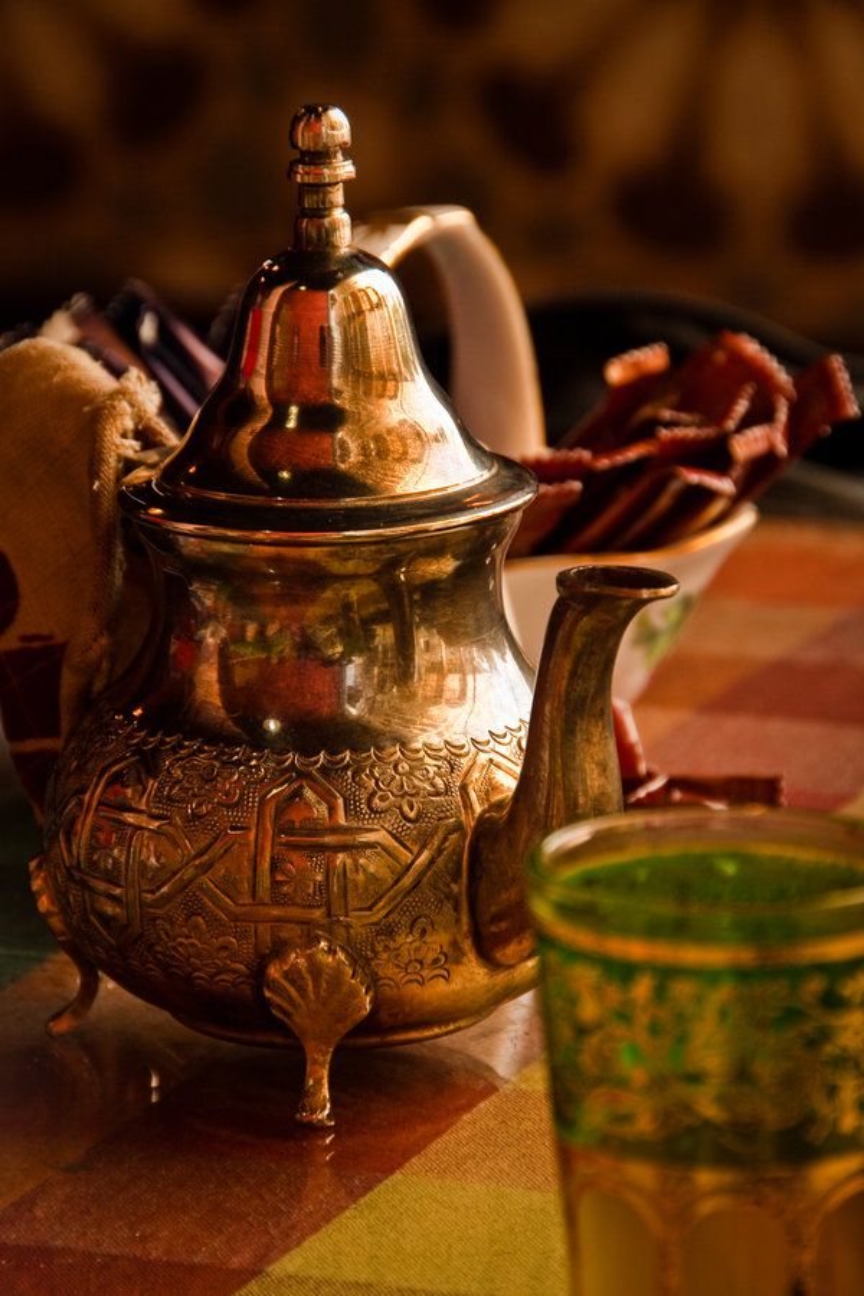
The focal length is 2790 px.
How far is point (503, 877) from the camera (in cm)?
55.2
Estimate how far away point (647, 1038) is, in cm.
40.5
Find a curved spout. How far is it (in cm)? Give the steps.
Position in the image: (560, 745)
Endpoints: (486, 958), (621, 569)
Apparent span = √((621 - 486)² + (958 - 569)²) = 412 px
Actual span ≈ 8.1 cm
Depth = focal length · actual span / apparent span = 2790 · 8.1 / 412 = 54.9 cm
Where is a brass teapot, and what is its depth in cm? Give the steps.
Position in the image: (329, 690)
Endpoints: (300, 1115), (343, 121)
Apparent span = √((343 - 300)² + (1115 - 121)²) = 995 px
Actual span ≈ 19.9 cm
Depth = focal length · actual span / apparent span = 2790 · 19.9 / 995 = 55.8 cm
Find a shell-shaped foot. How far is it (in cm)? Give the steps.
Position in the image: (317, 1011)
Endpoints: (317, 1125), (318, 939)
Apparent span = √((318 - 317)² + (1125 - 939)²) = 186 px
Actual span ≈ 3.7 cm
Depth = focal length · actual span / apparent span = 2790 · 3.7 / 186 = 55.5 cm
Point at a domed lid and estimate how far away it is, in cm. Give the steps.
Position in the image: (324, 395)
Endpoints: (316, 105), (333, 533)
Apparent span = √((333 - 316)² + (533 - 105)²) = 428 px
Actual span ≈ 8.6 cm
Depth = focal length · actual span / apparent span = 2790 · 8.6 / 428 = 56.1 cm
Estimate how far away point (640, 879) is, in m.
0.427
